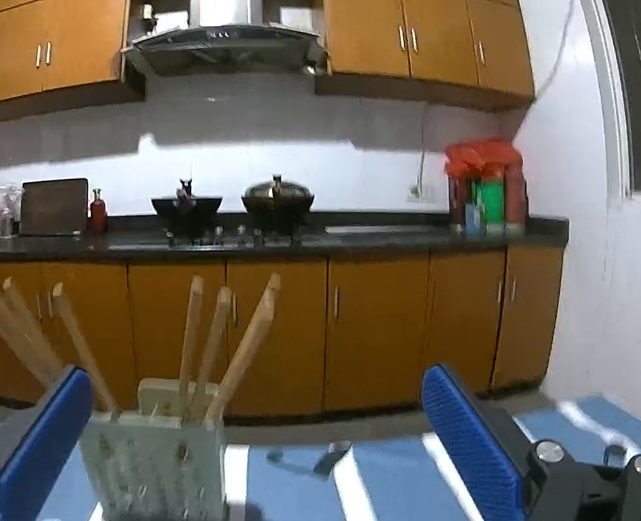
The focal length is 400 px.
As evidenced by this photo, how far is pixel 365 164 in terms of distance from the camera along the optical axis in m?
2.039

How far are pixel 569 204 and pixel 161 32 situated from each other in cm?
196.4

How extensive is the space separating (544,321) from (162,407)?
1.860 metres

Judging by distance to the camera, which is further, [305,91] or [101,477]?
[305,91]

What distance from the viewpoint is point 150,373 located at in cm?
145.1

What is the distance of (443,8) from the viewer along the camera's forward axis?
1.628 m

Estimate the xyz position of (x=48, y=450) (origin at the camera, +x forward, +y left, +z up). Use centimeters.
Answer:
(7.0, 6.2, -4.5)

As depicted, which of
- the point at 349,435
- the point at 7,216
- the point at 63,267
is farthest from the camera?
the point at 7,216

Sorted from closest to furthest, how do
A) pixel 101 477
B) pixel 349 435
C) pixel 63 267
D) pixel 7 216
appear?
pixel 101 477 < pixel 63 267 < pixel 349 435 < pixel 7 216

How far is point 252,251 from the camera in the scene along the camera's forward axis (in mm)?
1439

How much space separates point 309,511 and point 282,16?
2.171 meters

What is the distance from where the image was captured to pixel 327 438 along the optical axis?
1.504m

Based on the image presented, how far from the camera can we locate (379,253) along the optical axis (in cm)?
152.8

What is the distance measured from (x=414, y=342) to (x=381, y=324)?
0.173m

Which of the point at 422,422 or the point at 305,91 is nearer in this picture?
the point at 422,422

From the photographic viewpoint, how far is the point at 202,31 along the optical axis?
1.387 meters

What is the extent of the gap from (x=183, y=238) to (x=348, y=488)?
135.4 centimetres

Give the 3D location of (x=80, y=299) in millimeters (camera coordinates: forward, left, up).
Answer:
(1356, 927, -155)

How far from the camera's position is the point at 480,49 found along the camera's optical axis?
168.7 centimetres

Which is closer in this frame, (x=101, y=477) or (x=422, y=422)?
(x=101, y=477)

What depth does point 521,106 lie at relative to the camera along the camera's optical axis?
1.902 meters

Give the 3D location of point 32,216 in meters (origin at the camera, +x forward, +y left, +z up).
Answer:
(1.713, 1.510, 0.237)

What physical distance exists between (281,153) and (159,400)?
176.2 centimetres
